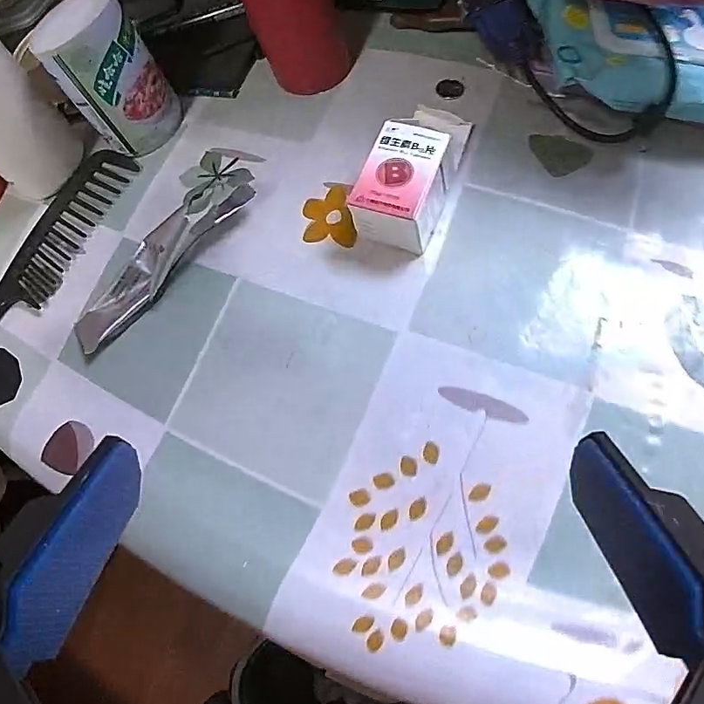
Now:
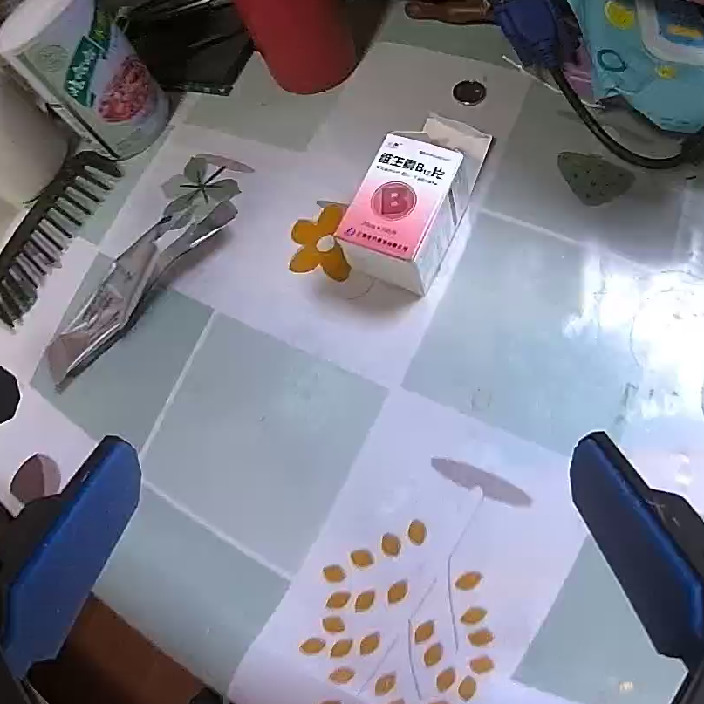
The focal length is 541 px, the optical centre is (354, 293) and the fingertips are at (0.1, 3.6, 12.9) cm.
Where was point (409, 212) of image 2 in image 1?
[408, 181]
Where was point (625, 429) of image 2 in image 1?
[602, 354]
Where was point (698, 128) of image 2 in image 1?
[644, 107]
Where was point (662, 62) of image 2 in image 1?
[612, 54]
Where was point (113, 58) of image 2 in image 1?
[137, 61]
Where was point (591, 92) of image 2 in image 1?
[553, 83]
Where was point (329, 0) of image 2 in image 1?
[328, 12]
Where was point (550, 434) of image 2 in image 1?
[537, 361]
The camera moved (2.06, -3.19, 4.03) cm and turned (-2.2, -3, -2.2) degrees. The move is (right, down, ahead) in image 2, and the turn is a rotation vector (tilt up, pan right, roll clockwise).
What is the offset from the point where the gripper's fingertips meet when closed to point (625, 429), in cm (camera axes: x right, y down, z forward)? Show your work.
In image 1: (602, 354)
Lens distortion: too large to triangulate
Depth by eye: about 20.4 cm
Right of the camera: about 11.5 cm
Down from the camera: about 5.8 cm
From the fingertips = (right, down, depth) - fingertips = (11.5, 5.8, 20.4) - (0.1, 3.6, 12.9) = (11.4, 2.2, 7.5) cm
Between the fingers? no
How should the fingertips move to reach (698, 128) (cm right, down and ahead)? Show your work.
In image 1: (644, 107)
Lens distortion: too large to triangulate
Depth by eye: about 21.2 cm
Right of the camera: about 16.5 cm
Down from the camera: about -7.9 cm
From the fingertips = (right, down, depth) - fingertips = (16.5, -7.9, 21.2) - (0.1, 3.6, 12.9) = (16.4, -11.5, 8.3) cm
Between the fingers? no
